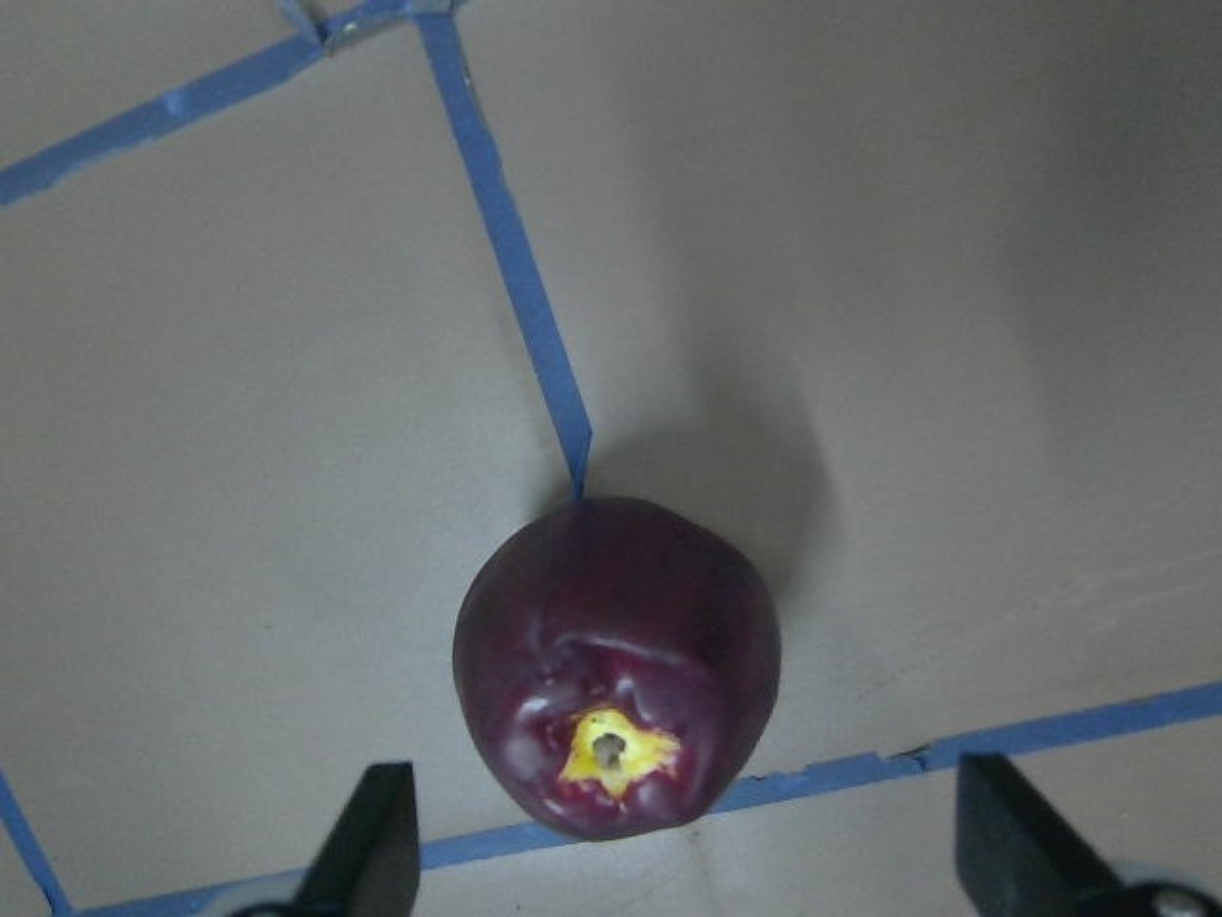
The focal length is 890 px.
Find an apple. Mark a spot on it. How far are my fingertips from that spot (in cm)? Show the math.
Where the fingertips would meet: at (680, 778), depth ≈ 16.0 cm
Apple: at (617, 635), depth ≈ 19.1 cm
Forward = object depth − fingertip depth = 19.1 − 16.0 = 3.1 cm
Right of the fingertips ≈ -1.1 cm
Down from the fingertips ≈ -2.0 cm
Distance = √(forward² + right² + down²) = √(3.1² + (-1.1)² + (-2.0)²) = 3.8 cm
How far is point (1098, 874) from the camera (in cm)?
11.0
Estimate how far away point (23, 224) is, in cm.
25.9
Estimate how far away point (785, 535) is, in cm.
24.4
